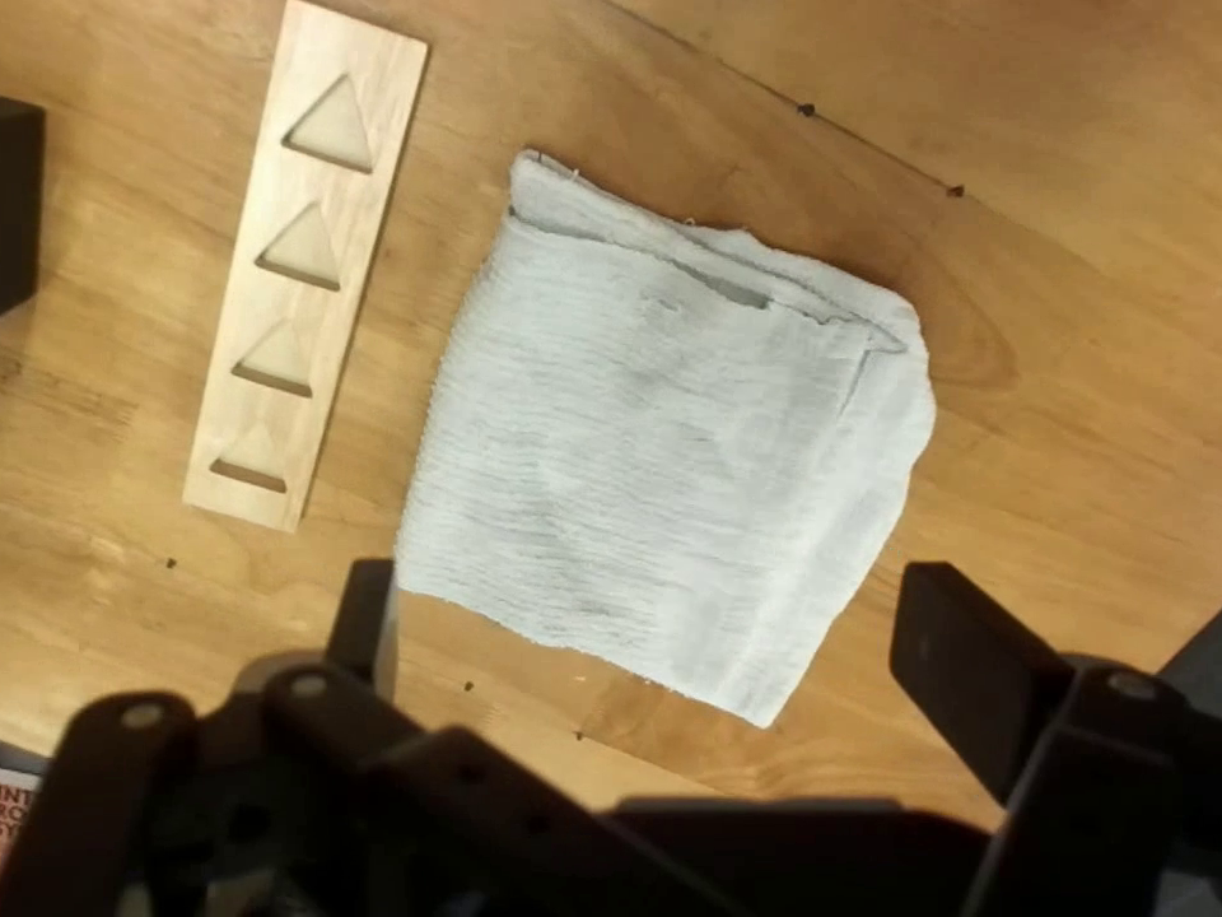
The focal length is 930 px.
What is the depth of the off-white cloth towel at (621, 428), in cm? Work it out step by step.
True span: about 21.7 cm
Opposite edges: (442, 361), (889, 530)
Apparent span = sqrt((889 - 442)^2 + (530 - 361)^2) = 478 px
Depth = focal length * true span / apparent span = 930 * 21.7 / 478 = 42.2 cm
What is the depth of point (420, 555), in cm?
43.2
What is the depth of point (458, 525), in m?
0.423
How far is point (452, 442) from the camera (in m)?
0.400
